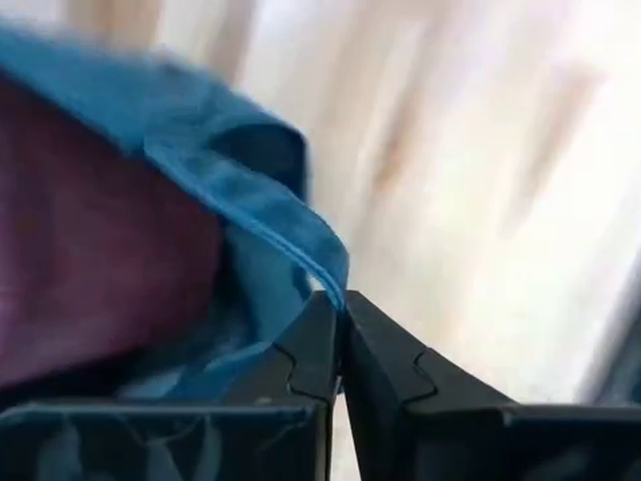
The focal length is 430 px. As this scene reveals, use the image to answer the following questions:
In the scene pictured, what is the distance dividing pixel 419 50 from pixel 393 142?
55 mm

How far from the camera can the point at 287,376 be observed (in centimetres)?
6.5

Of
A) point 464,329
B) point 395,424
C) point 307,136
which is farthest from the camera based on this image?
point 464,329

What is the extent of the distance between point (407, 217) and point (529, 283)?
0.114 meters

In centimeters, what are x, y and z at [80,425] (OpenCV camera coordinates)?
(-1.9, 1.5, 3.3)

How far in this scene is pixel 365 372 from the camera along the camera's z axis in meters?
0.077

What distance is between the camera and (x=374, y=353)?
74mm

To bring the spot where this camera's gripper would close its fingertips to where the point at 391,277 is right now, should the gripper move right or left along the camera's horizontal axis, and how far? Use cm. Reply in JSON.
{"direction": "right", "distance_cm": 4.3}

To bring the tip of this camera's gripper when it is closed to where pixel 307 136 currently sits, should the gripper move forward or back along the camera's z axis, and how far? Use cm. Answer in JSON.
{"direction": "forward", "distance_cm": 14.2}

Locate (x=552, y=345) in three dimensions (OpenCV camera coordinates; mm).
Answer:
(179, 81, 342)

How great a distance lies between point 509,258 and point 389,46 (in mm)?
167

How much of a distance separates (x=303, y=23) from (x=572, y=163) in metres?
0.207

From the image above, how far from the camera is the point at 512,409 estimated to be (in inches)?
1.43

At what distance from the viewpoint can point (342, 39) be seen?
0.245 meters

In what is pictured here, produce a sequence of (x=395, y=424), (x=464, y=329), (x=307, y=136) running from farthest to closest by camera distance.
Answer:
(x=464, y=329) → (x=307, y=136) → (x=395, y=424)

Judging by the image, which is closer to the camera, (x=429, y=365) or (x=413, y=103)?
(x=429, y=365)

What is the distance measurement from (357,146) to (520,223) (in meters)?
0.133

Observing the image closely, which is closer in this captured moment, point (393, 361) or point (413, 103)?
point (393, 361)

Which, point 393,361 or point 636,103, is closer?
point 393,361

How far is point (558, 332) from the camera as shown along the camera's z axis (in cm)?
34.1

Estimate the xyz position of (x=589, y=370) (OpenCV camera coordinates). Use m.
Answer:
(0.217, 0.105, 0.358)

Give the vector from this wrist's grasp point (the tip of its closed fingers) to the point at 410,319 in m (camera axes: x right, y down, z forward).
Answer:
(0.058, 0.035, 0.191)

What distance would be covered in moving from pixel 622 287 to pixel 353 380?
347 mm

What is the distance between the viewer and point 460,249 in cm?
29.9

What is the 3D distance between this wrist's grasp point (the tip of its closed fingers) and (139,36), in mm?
190

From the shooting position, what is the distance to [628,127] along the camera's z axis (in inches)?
12.38

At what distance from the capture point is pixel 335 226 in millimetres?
270
